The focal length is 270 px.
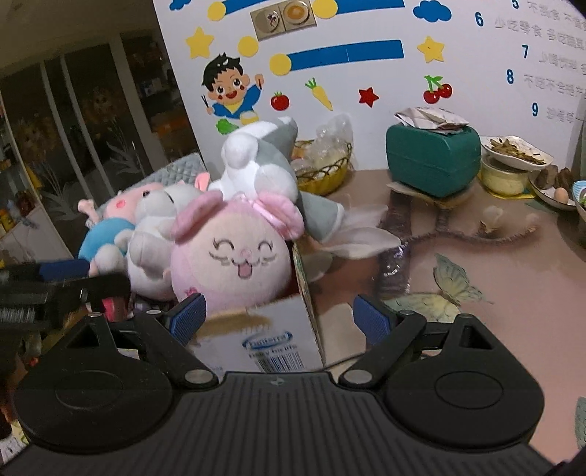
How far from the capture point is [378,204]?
0.536 metres

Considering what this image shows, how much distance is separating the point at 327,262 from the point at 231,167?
0.748 feet

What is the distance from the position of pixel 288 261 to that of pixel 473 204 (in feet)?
1.455

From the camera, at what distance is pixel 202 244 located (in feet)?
0.681

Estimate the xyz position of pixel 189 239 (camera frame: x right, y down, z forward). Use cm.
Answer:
(-7.1, 0.7, 21.0)

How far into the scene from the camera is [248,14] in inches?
22.03

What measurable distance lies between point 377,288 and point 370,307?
0.276m

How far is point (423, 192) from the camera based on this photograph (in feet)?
1.737

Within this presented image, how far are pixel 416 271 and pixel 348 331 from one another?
0.463 ft

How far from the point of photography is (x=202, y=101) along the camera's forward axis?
0.785 metres

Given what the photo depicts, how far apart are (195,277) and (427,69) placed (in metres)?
0.663

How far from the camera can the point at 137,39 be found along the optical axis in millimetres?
2180

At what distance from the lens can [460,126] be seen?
0.431m

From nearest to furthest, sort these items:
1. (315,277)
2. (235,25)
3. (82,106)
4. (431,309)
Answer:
1. (431,309)
2. (315,277)
3. (235,25)
4. (82,106)

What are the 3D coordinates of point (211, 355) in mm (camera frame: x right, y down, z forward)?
(-67, 124, 246)

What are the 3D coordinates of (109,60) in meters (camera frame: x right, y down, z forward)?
(-1.785, -1.797, 2.025)

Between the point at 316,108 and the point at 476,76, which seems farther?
the point at 316,108

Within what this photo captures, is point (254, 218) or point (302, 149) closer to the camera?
point (254, 218)

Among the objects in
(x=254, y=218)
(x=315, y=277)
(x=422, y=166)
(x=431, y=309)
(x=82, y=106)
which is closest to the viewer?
(x=254, y=218)

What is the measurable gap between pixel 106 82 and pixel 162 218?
2868 mm

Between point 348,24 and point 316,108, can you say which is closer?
point 348,24

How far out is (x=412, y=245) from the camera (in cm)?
41.0

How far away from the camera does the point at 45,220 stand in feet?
5.252
